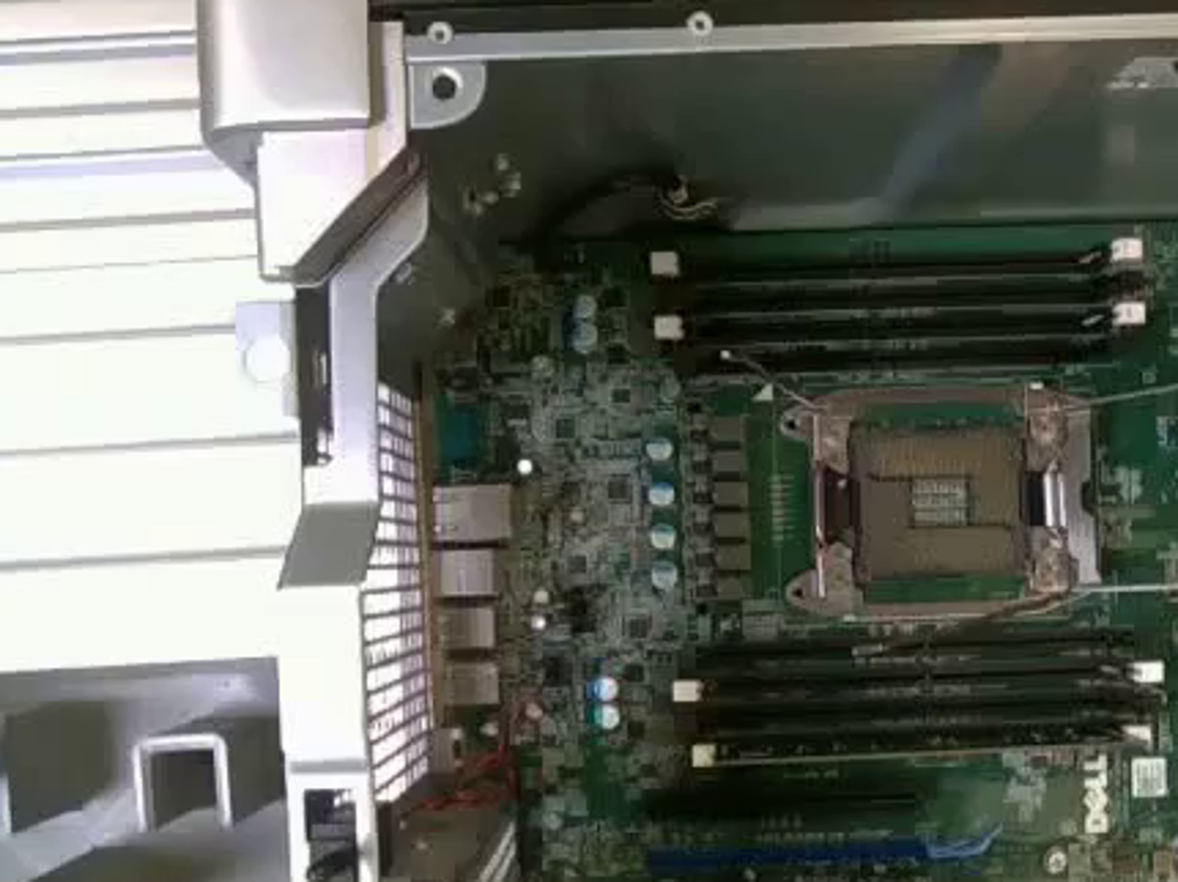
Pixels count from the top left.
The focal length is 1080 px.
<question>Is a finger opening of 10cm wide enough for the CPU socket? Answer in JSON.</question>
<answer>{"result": true}</answer>
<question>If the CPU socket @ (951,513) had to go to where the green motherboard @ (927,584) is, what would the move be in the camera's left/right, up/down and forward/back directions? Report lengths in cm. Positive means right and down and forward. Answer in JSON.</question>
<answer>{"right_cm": -0.8, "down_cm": 2.4, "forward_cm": 0.2}</answer>
